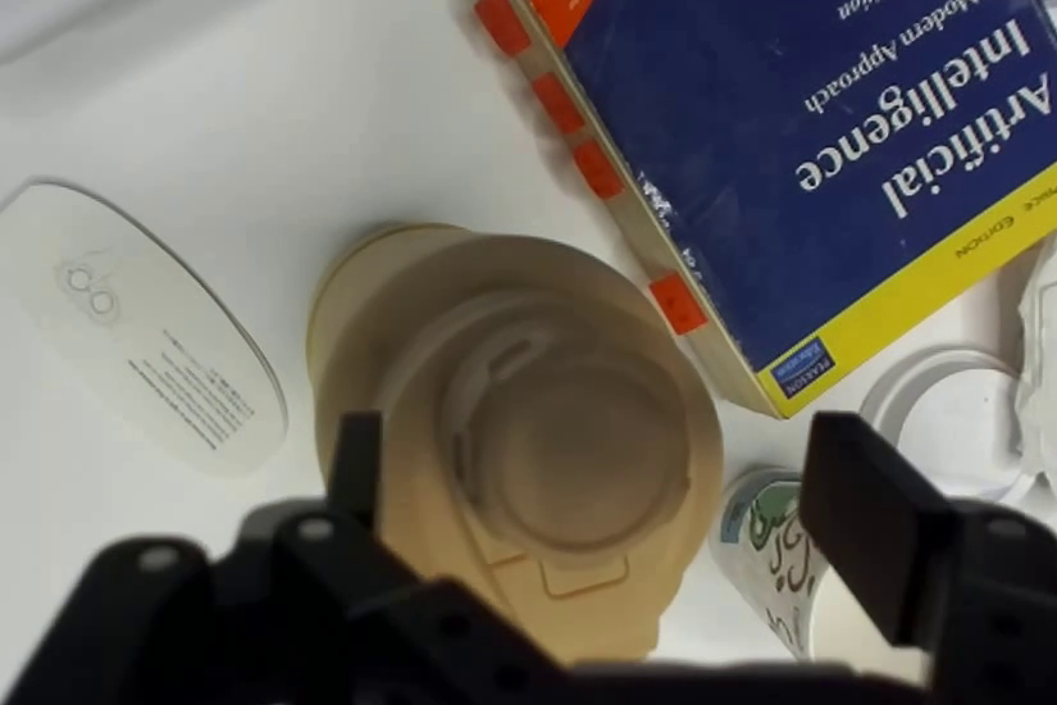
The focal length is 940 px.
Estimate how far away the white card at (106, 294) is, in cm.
38.8
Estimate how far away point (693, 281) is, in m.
0.380
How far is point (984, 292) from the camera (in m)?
0.439
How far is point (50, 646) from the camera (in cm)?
9.7
